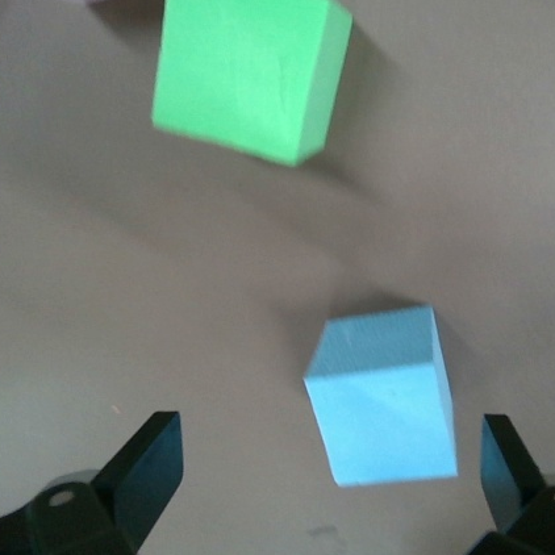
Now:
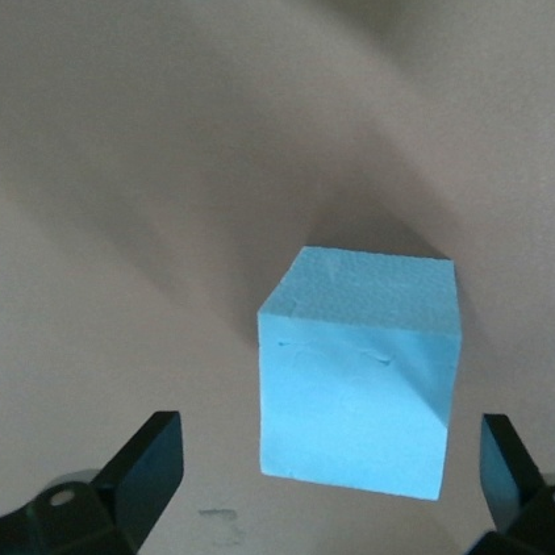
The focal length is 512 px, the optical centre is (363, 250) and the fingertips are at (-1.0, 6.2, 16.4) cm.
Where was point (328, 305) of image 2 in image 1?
[347, 363]
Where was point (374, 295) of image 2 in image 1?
[377, 347]
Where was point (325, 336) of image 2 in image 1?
[350, 385]
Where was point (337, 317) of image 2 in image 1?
[354, 370]
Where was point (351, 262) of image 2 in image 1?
[361, 326]
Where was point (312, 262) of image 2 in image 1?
[334, 333]
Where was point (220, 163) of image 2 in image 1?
[258, 282]
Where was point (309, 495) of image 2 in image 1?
[383, 499]
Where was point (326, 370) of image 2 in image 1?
[357, 406]
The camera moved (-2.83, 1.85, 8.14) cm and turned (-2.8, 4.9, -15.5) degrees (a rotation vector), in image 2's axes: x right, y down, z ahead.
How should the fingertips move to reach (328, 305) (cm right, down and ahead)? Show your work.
Match in image 1: (347, 363)
Lens distortion: small
Corrected for the turn = (347, 363) rotated by (2.8, -4.9, 15.5) degrees = (277, 324)
Parallax in x = 277 - 328 = -51 px
Pixels from centre = 277 - 363 = -86 px
Depth = (focal length · move right - pixels from centre · move ahead) / parallax = (512 · (-2.83) - (-86) · 8.14) / (-51) = (-1448.96 - (-700.04)) / (-51) = -748.92 / (-51) = 14.7 cm
Right of the camera = (x - centre x) · depth / focal length = (328 - 363) · 14.7 / 512 = -1.0 cm
Down from the camera = (y - centre y) · depth / focal length = (305 - 250) · 14.7 / 512 = 1.6 cm
From the fingertips = (right, down, depth) - fingertips = (-1.0, 1.6, 14.7) - (-1.0, 6.2, 16.4) = (0.0, -4.6, -1.7) cm
Between the fingers? no
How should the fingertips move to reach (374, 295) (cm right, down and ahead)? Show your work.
Match in image 1: (377, 347)
Lens distortion: small
Corrected for the turn = (377, 347) rotated by (2.8, -4.9, 15.5) degrees = (311, 316)
Parallax in x = 311 - 374 = -63 px
Pixels from centre = 311 - 363 = -52 px
Depth = (focal length · move right - pixels from centre · move ahead) / parallax = (512 · (-2.83) - (-52) · 8.14) / (-63) = (-1448.96 - (-423.28)) / (-63) = -1025.68 / (-63) = 16.3 cm
Right of the camera = (x - centre x) · depth / focal length = (374 - 363) · 16.3 / 512 = 0.4 cm
Down from the camera = (y - centre y) · depth / focal length = (295 - 250) · 16.3 / 512 = 1.4 cm
From the fingertips = (right, down, depth) - fingertips = (0.4, 1.4, 16.3) - (-1.0, 6.2, 16.4) = (1.4, -4.8, -0.1) cm
Between the fingers? no
